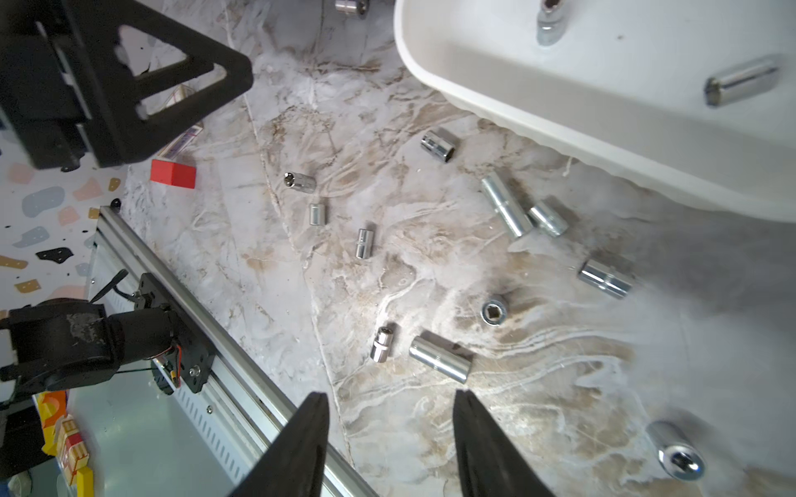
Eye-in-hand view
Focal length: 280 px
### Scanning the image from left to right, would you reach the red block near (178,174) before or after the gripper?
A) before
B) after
A

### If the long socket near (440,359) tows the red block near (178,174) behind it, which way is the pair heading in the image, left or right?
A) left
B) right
B

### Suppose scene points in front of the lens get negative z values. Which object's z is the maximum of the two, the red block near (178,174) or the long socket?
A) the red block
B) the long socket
B

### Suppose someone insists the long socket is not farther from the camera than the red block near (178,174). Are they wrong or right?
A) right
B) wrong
A

